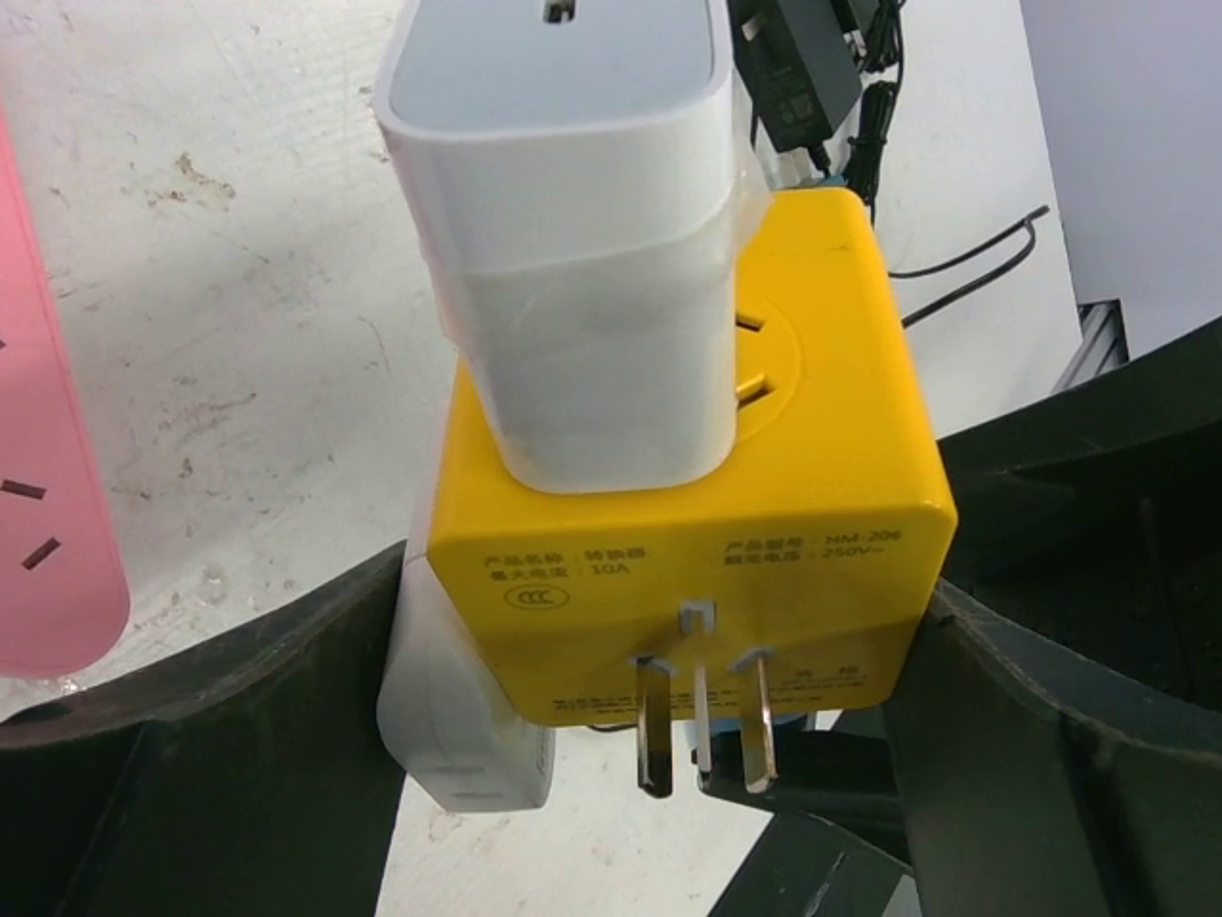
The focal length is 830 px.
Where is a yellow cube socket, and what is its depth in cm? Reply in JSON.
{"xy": [762, 564], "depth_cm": 9.9}
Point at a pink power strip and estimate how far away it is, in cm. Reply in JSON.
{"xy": [4, 597], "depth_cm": 16.4}
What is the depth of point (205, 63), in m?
0.215
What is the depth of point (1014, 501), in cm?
16.5
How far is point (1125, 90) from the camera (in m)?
0.645
